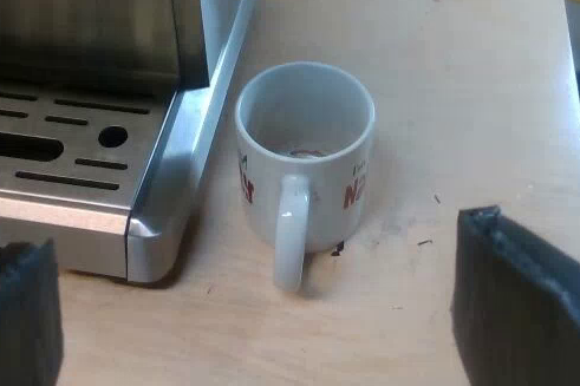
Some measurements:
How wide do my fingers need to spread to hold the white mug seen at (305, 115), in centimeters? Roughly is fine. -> About 8 centimeters.
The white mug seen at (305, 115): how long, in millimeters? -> About 119 millimeters.
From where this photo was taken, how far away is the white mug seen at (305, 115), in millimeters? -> About 465 millimeters.
